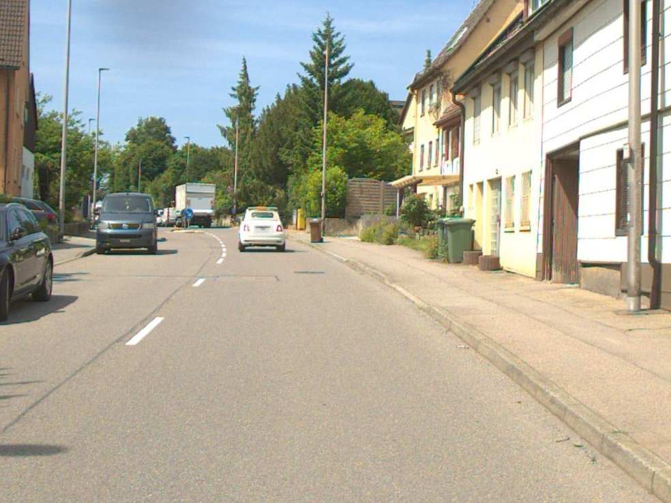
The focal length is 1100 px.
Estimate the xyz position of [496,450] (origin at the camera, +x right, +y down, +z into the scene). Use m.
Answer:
(1.04, 1.23, 7.15)

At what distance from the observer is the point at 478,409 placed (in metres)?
8.55

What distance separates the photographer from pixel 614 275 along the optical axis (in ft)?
55.0

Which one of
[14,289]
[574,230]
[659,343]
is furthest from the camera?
[574,230]

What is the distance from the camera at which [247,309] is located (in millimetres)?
16581

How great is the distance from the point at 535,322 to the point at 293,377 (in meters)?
4.58

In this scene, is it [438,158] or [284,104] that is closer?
[438,158]

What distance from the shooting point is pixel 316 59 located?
7137 centimetres

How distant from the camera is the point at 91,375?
9.96 meters

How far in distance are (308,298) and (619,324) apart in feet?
22.1

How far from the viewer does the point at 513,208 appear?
2445 centimetres

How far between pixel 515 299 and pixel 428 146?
34.1 m

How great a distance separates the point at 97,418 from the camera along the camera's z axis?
7992 mm

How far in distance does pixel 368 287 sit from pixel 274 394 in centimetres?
1194

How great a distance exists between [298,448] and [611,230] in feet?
35.7

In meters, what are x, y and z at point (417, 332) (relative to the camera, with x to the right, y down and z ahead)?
(1.02, 0.96, 13.71)

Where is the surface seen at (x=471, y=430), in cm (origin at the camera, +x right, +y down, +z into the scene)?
(95, 119, 772)

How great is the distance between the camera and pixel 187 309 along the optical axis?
1651 centimetres

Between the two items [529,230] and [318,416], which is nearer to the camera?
[318,416]

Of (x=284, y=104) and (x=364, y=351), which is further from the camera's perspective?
(x=284, y=104)

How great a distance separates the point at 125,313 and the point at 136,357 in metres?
4.62

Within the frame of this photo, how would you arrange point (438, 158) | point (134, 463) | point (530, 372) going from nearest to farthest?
1. point (134, 463)
2. point (530, 372)
3. point (438, 158)

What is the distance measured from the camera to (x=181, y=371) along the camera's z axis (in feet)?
34.1
